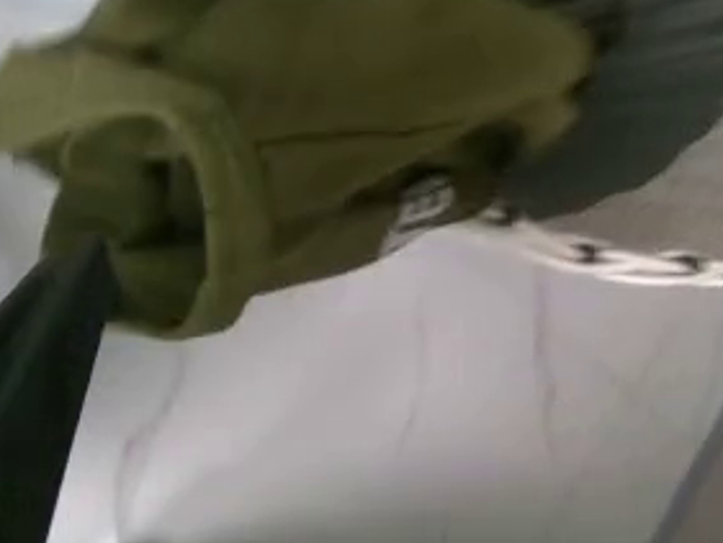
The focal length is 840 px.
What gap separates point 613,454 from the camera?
91.7cm

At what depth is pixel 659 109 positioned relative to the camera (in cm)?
53.6

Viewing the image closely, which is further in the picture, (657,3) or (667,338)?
(667,338)

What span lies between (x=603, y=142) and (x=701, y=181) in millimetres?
130

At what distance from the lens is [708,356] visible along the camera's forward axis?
0.956 m

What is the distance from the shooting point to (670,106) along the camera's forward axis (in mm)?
531

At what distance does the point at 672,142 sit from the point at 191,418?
1.448 ft

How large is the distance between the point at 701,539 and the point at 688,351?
0.212m

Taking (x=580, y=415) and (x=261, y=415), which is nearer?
(x=261, y=415)

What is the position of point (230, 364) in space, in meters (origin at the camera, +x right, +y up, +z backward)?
(-0.113, -0.079, -0.711)

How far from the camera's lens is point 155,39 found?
22.6 centimetres

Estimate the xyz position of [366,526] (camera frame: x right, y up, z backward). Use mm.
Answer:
(4, -246, -800)

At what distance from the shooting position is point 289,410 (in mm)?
742

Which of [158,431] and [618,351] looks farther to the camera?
[618,351]

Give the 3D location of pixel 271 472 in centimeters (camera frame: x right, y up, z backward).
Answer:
(-8.2, -18.1, -74.6)

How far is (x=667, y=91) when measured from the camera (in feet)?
1.799

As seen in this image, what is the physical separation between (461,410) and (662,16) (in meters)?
0.407

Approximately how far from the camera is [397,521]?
2.672 ft

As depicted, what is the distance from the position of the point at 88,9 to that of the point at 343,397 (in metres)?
0.563

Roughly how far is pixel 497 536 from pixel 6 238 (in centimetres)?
56.7

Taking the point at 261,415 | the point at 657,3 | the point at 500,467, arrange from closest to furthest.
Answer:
the point at 657,3, the point at 261,415, the point at 500,467

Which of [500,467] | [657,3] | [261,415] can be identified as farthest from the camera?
[500,467]

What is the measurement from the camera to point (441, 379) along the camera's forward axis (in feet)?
2.638
